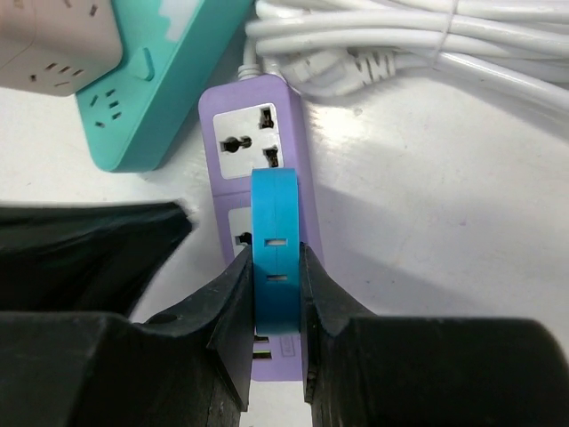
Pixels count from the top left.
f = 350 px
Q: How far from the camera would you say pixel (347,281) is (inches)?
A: 8.0
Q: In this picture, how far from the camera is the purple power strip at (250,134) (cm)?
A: 17.3
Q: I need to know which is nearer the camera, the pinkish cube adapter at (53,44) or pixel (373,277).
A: pinkish cube adapter at (53,44)
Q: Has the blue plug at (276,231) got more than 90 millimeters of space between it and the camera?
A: Yes
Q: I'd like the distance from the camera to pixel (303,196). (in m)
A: 0.175
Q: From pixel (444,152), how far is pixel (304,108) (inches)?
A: 3.1
